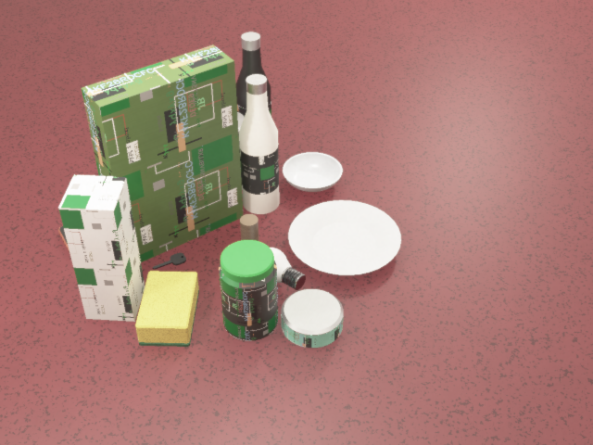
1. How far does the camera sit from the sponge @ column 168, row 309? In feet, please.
roughly 4 ft
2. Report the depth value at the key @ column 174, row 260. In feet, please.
roughly 4 ft
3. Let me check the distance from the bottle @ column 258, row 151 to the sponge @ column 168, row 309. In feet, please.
roughly 1 ft
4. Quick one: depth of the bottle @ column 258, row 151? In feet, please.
roughly 4 ft
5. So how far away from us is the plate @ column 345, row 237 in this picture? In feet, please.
roughly 4 ft
